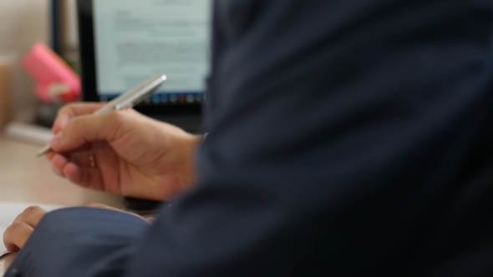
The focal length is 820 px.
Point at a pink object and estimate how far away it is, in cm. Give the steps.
Position in the image: (51, 75)
Edges: (30, 50), (73, 100)
Apparent span = sqrt((73 - 30)**2 + (100 - 50)**2) = 66 px
True span ~ 7.8 cm
Depth = focal length * true span / apparent span = 820 * 7.8 / 66 = 96.9 cm
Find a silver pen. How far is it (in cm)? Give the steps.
Position in the image: (125, 100)
Edges: (37, 155), (165, 75)
Apparent span = sqrt((165 - 37)**2 + (155 - 75)**2) = 151 px
True span ~ 13.2 cm
Depth = focal length * true span / apparent span = 820 * 13.2 / 151 = 71.7 cm
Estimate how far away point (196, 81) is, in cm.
89.9
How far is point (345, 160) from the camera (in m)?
0.407
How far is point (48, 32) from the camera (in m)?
1.078
